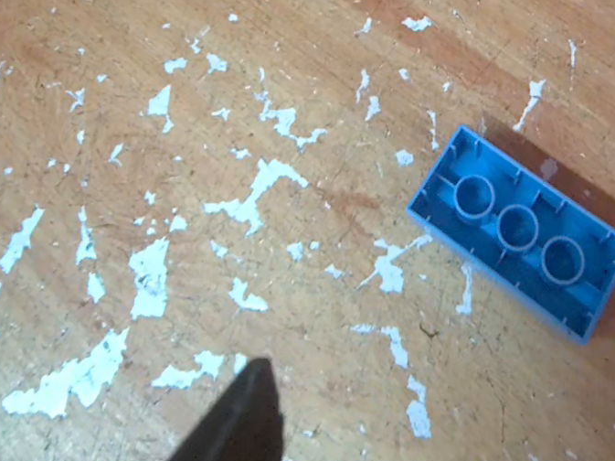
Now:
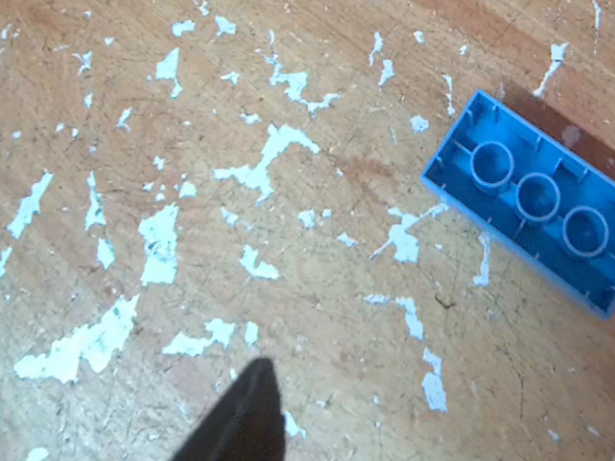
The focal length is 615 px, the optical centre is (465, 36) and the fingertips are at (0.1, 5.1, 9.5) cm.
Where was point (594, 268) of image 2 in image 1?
[571, 295]
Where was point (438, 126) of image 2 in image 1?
[422, 160]
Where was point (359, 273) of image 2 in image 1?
[346, 303]
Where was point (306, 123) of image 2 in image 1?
[295, 157]
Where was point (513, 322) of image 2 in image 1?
[494, 349]
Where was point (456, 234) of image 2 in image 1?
[439, 264]
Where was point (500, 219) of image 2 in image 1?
[482, 249]
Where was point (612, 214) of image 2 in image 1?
[588, 243]
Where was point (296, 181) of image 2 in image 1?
[285, 214]
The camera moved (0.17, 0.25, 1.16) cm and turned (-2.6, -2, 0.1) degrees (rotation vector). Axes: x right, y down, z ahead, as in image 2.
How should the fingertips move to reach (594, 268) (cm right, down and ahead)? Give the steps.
Same point in image 1: (571, 295)
Lens distortion: small
Corrected for the turn = (571, 295) rotated by (2.6, 2, -0.1) degrees = (592, 264)
Parallax in y = 264 − 268 = -4 px, too small to triangulate
Depth ≈ 18.2 cm
Right of the camera ≈ 3.8 cm
Down from the camera ≈ 6.4 cm
From the fingertips = (right, down, depth) − fingertips = (3.8, 6.4, 18.2) − (0.1, 5.1, 9.5) = (3.7, 1.3, 8.7) cm
Would closing now pinch that exact spot? no
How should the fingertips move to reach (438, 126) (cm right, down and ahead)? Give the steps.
Same point in image 1: (422, 160)
Lens distortion: small
Corrected for the turn = (422, 160) rotated by (2.6, 2, -0.1) degrees = (444, 131)
Parallax in x = 444 − 438 = 6 px, too small to triangulate
Depth ≈ 21.1 cm
Right of the camera ≈ -0.9 cm
Down from the camera ≈ 2.9 cm
From the fingertips = (right, down, depth) − fingertips = (-0.9, 2.9, 21.1) − (0.1, 5.1, 9.5) = (-1.0, -2.2, 11.6) cm
Would closing now pinch that exact spot? no
